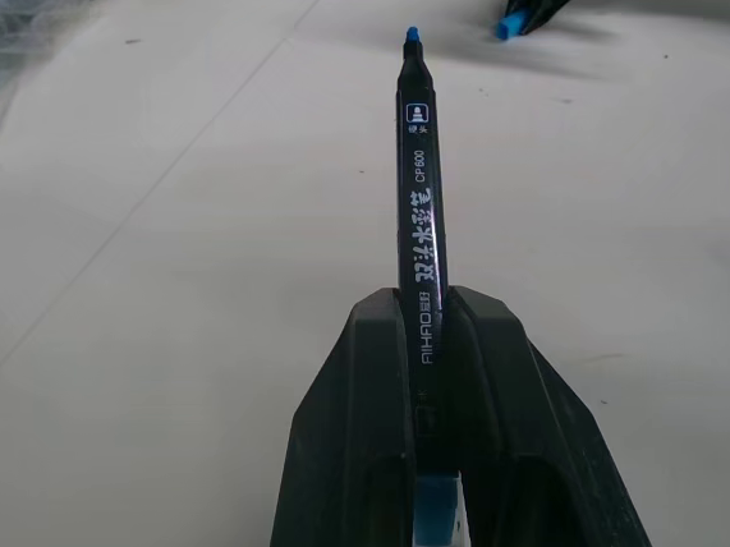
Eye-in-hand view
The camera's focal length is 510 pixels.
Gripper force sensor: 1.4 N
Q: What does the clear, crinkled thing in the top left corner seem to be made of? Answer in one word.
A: Plastic
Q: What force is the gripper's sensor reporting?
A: The gripper's force sensor reports 1.4 N.
Q: Estimate the distance from the camera to point (375, 364). Report lengths in cm. A rough figure will do.
A: 7 centimetres.
Q: What's the 3D distance the blue cap at pixel (512, 26) to the black marker at pixel (417, 200)? Report lengths in cm. A rough figure will do.
A: 25 centimetres.
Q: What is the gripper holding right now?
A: It is holding a black marker with a blue tip.
Q: Please report the distance between the lens and the black marker at pixel (417, 200). Report lengths in cm. A rough figure will do.
A: 10 centimetres.
Q: Tell me the distance between the camera and the blue cap at pixel (512, 26). Report lengths in cm. A rough figure will do.
A: 29 centimetres.
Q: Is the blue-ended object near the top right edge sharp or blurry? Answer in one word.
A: Blurry
